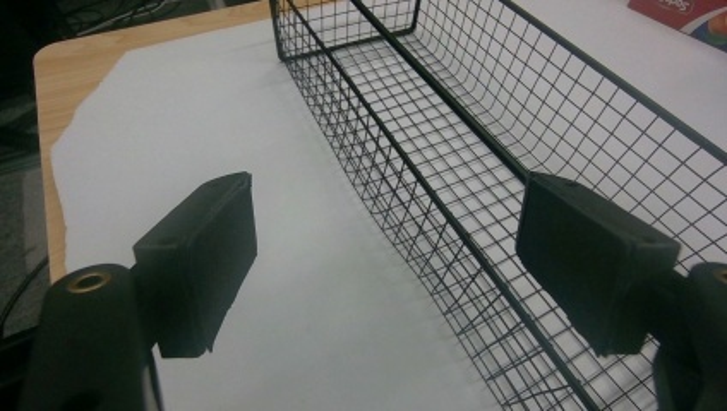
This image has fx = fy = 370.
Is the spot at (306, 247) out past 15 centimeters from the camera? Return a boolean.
True
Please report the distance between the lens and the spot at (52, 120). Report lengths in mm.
It's about 315 millimeters away.
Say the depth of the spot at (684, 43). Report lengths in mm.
The depth is 403 millimeters.
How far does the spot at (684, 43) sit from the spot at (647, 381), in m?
That's roughly 0.393 meters.
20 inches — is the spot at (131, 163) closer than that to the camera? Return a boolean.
True
